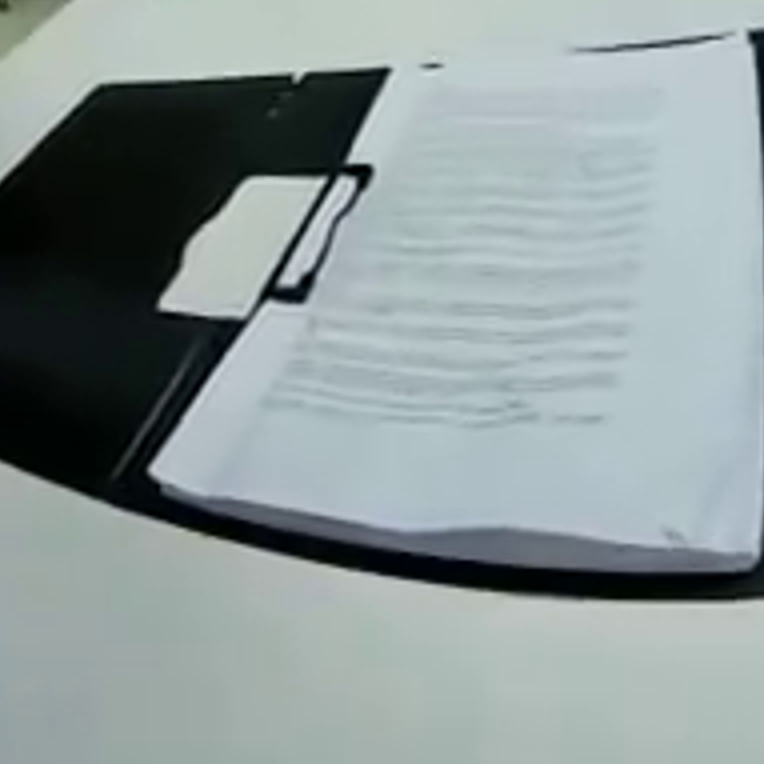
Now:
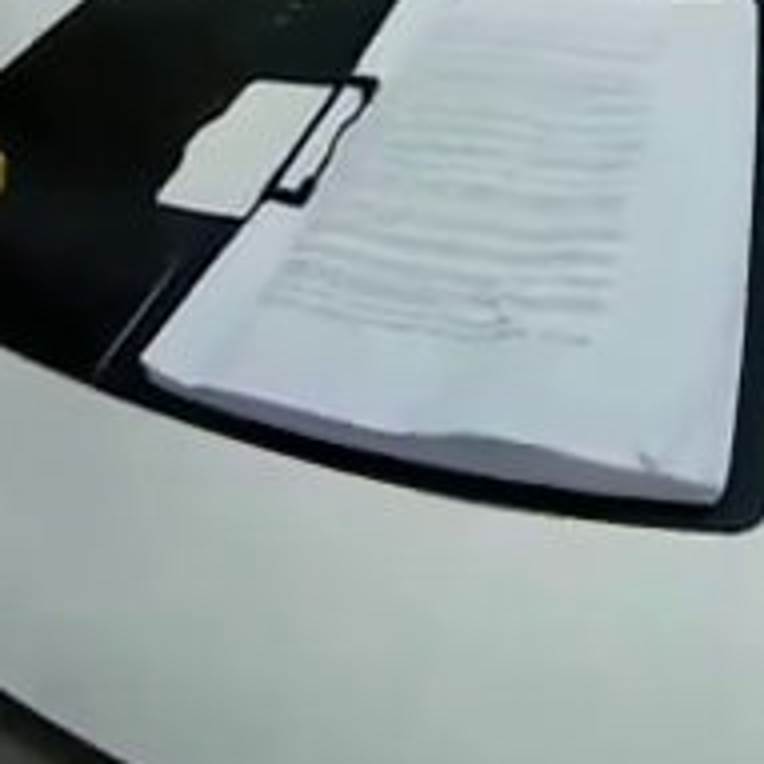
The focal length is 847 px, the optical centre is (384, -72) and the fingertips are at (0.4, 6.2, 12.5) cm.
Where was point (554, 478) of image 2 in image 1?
[576, 561]
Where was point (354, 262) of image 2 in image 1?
[357, 356]
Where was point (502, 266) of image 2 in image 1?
[509, 347]
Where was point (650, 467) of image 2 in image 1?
[677, 543]
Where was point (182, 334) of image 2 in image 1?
[188, 443]
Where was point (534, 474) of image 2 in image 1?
[554, 559]
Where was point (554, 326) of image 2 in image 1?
[567, 405]
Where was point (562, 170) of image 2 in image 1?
[564, 240]
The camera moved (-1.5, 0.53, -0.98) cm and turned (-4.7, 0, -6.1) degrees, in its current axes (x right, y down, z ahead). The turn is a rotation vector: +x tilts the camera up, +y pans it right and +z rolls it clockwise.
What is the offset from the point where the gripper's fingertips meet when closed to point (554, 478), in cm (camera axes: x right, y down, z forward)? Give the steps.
Match in image 1: (576, 561)
Lens distortion: noticeable, but triangulation still works here
Without the rotation = (576, 561) rotated by (4.7, 0, 6.1) degrees = (504, 474)
Shift in x = 504 - 554 = -50 px
Pixels from centre = 504 - 384 = 120 px
Depth = (focal length * move right - pixels from centre * move ahead) / shift = (847 * (-1.5) - 120 * (-0.98)) / (-50) = (-1270.5 - (-117.6)) / (-50) = -1152.9 / (-50) = 23.1 cm
Right of the camera: about 5.5 cm
Down from the camera: about 18.0 cm
From the fingertips = (right, down, depth) - fingertips = (5.5, 18.0, 23.1) - (0.4, 6.2, 12.5) = (5.1, 11.8, 10.6) cm
Between the fingers? no
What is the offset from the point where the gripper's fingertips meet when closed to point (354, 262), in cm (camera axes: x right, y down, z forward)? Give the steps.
Match in image 1: (357, 356)
Lens distortion: too large to triangulate
Estimated depth: about 32.1 cm
Right of the camera: about -1.2 cm
Down from the camera: about 13.4 cm
From the fingertips = (right, down, depth) - fingertips = (-1.2, 13.4, 32.1) - (0.4, 6.2, 12.5) = (-1.6, 7.2, 19.6) cm
Between the fingers? no
